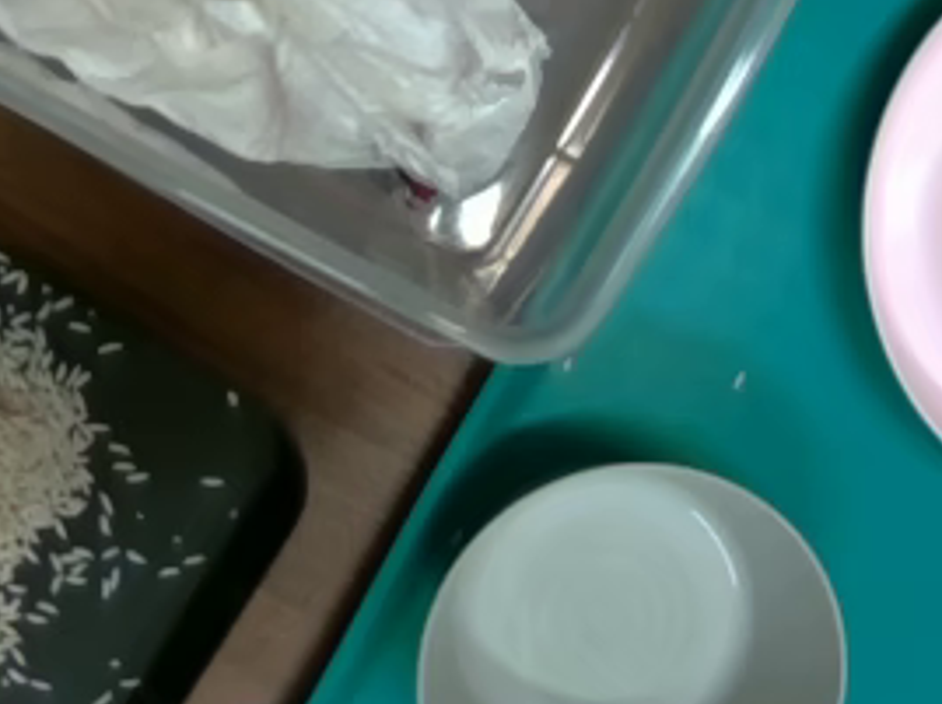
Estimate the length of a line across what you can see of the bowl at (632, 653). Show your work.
Actual size ~ 12.2 cm
Opposite edges: (421, 649), (842, 649)
Apparent size = 842 - 421 = 421 px
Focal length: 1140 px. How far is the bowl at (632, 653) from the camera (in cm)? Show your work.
Distance from the camera = focal length * actual size / apparent size = 1140 * 12.2 / 421 = 33.0 cm
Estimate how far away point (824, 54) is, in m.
0.361
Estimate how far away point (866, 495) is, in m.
0.367
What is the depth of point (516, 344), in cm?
25.2
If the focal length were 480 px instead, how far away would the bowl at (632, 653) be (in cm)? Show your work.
Distance from the camera = focal length * actual size / apparent size = 480 * 12.2 / 421 = 13.9 cm
